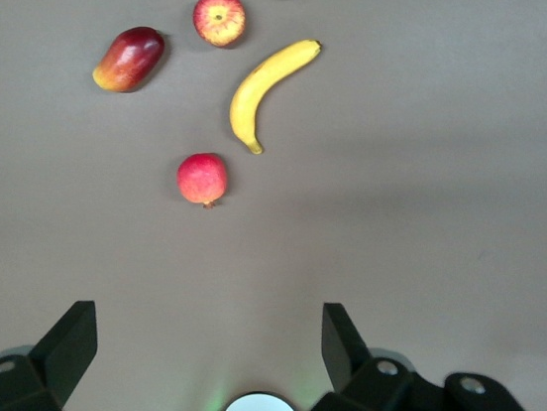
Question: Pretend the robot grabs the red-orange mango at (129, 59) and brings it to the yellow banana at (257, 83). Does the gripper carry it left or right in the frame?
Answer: right

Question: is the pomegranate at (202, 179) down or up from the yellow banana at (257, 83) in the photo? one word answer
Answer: down

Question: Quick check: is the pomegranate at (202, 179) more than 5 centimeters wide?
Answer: yep

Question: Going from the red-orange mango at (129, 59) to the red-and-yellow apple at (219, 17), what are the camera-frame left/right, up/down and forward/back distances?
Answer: right by 13.1 centimeters / up by 5.1 centimeters / back by 2.3 centimeters

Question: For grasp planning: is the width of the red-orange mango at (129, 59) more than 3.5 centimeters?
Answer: yep

